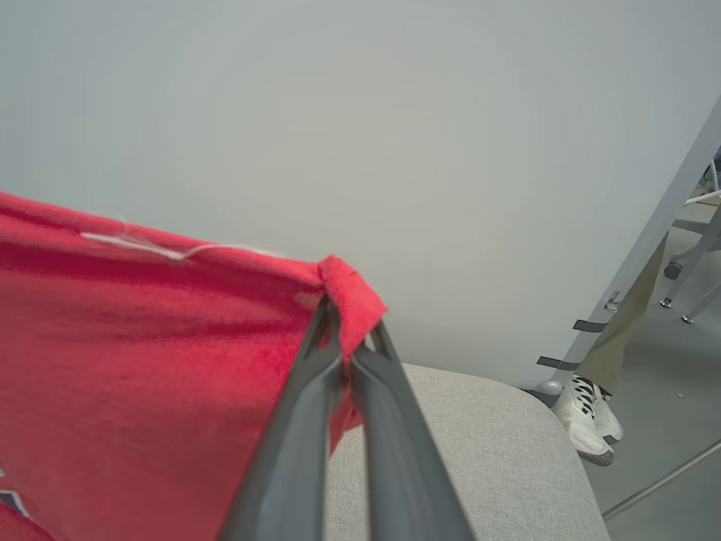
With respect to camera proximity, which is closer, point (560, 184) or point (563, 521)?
point (563, 521)

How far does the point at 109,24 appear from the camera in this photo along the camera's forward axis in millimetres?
477

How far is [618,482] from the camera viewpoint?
816mm

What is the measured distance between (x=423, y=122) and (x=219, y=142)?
303mm

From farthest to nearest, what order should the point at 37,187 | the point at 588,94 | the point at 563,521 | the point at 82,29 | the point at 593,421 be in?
the point at 593,421 → the point at 37,187 → the point at 82,29 → the point at 588,94 → the point at 563,521

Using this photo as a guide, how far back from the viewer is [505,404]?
496 millimetres

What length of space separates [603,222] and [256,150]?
0.50m

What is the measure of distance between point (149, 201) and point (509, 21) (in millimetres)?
609

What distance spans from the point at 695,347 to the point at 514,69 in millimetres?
1286

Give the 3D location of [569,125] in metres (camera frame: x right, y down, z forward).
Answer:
(0.251, -0.174, 0.454)

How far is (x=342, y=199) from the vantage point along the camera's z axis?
0.56 m

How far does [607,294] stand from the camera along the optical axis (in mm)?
570

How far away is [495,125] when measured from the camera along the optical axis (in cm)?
46.9

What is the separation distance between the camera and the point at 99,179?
0.63 meters

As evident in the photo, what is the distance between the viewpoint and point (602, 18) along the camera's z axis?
39.3 cm

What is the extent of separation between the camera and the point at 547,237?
0.54 meters

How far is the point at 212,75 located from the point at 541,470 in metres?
0.65

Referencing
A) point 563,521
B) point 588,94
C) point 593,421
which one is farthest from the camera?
point 593,421

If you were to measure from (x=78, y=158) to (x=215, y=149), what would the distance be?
0.28 metres

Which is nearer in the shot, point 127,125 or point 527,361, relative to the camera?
point 127,125

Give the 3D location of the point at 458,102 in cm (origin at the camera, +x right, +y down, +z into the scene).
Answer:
(12.1, -20.8, 46.2)

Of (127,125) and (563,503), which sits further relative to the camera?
(127,125)

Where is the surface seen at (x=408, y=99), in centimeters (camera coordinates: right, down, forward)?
(6.1, -21.7, 47.0)
